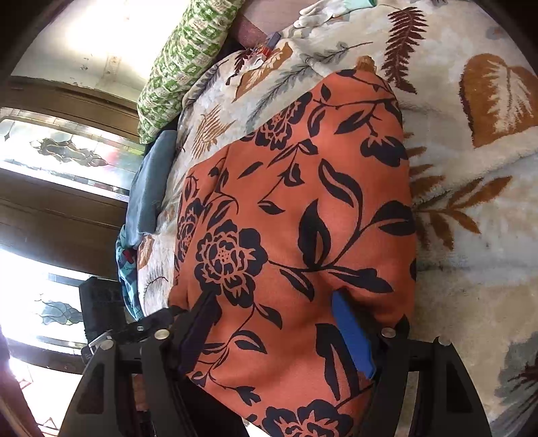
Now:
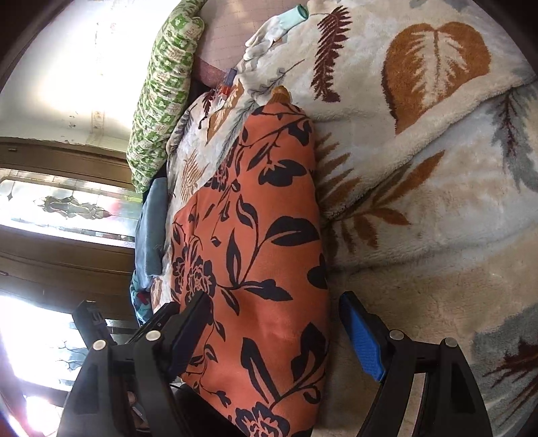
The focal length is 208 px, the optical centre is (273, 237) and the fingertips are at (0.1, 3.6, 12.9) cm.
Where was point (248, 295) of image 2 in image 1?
[333, 281]
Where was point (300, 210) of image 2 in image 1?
[405, 195]
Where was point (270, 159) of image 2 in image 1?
[374, 131]
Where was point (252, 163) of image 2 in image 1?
[343, 127]
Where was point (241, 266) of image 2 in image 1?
[330, 247]
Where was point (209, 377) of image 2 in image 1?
[231, 369]
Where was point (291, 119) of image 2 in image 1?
[386, 95]
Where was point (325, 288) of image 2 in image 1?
[415, 283]
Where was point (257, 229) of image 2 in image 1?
[361, 209]
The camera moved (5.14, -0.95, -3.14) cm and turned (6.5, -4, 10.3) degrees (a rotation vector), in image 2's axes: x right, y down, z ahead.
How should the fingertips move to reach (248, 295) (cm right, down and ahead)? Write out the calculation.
In image 1: (333, 281)
Lens distortion: small
Without the rotation = (333, 281) rotated by (-6.5, 4, -10.3) degrees = (361, 294)
Shift in x = 361 - 248 = 113 px
Pixels from centre = 361 - 273 = 88 px
Depth = (focal length · move right - pixels from centre · move ahead) / shift = (208 · 5.14 - 88 · (-3.14)) / 113 = (1069.12 - (-276.32)) / 113 = 1345.44 / 113 = 11.9 cm
Right of the camera = (x - centre x) · depth / focal length = (248 - 273) · 11.9 / 208 = -1.4 cm
Down from the camera = (y - centre y) · depth / focal length = (295 - 237) · 11.9 / 208 = 3.3 cm
From the fingertips = (right, down, depth) - fingertips = (-1.4, 3.3, 11.9) - (0.1, 3.6, 12.9) = (-1.5, -0.3, -1.0) cm
If I closed now, would that point be between the fingertips? yes
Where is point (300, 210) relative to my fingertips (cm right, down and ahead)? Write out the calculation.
In image 1: (405, 195)
Lens distortion: too large to triangulate
Depth by eye ≈ 11.7 cm
Right of the camera = (x - centre x) · depth / focal length = (300 - 273) · 11.7 / 208 = 1.5 cm
Down from the camera = (y - centre y) · depth / focal length = (210 - 237) · 11.7 / 208 = -1.5 cm
From the fingertips = (right, down, depth) - fingertips = (1.5, -1.5, 11.7) - (0.1, 3.6, 12.9) = (1.4, -5.1, -1.2) cm
If I closed now, would that point be between the fingertips? no
